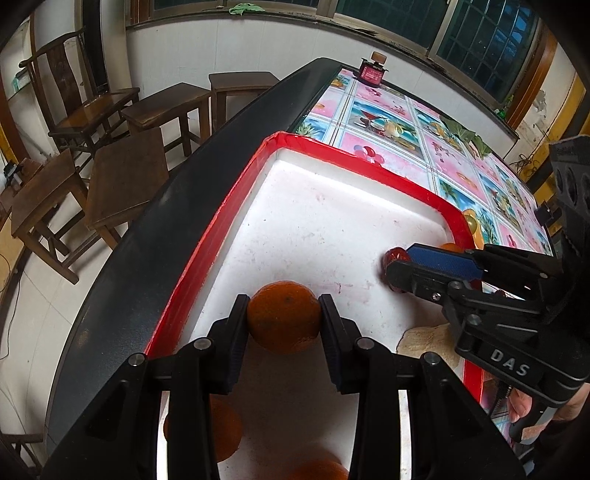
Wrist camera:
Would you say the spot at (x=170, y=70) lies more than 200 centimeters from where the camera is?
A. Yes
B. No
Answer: B.
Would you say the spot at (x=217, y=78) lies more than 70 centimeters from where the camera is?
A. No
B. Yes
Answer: B.
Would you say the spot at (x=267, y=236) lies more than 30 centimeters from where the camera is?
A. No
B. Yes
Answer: A.
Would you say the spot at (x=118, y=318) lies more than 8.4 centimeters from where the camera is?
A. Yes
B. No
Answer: A.
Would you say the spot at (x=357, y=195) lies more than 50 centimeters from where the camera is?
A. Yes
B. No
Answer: B.
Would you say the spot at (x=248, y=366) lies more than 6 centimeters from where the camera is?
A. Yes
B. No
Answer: A.
